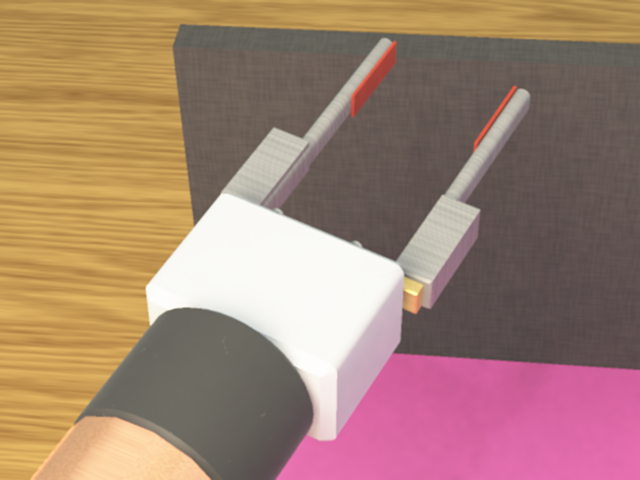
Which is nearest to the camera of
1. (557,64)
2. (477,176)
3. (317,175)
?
(477,176)

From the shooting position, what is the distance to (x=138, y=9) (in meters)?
2.391

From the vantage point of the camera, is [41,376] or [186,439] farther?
[41,376]

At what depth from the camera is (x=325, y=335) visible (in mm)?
616

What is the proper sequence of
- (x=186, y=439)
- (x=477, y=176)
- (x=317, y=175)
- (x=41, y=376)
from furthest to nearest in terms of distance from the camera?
(x=41, y=376) > (x=317, y=175) > (x=477, y=176) > (x=186, y=439)

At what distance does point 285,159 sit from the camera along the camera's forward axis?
2.278ft

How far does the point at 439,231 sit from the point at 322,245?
0.052 m

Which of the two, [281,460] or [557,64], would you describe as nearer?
[281,460]

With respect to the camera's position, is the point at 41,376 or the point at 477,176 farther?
the point at 41,376

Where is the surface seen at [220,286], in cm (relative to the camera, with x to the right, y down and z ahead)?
(-3.6, 1.7, 63.1)

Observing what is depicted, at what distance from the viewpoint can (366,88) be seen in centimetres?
73.1

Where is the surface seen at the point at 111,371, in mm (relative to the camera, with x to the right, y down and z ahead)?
(-223, 141, 1863)

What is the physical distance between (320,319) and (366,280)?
0.025m

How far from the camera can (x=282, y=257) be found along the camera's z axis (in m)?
0.640

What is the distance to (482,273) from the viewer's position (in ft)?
3.066

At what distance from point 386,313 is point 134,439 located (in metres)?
0.114

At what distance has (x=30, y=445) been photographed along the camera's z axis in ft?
5.865

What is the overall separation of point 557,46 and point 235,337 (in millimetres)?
314

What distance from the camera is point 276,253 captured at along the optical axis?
641 mm

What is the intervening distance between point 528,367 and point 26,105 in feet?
4.519

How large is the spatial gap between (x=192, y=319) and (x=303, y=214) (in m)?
0.320

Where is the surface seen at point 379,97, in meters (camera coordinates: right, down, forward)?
(0.030, -0.071, 0.867)

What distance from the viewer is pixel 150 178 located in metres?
2.109
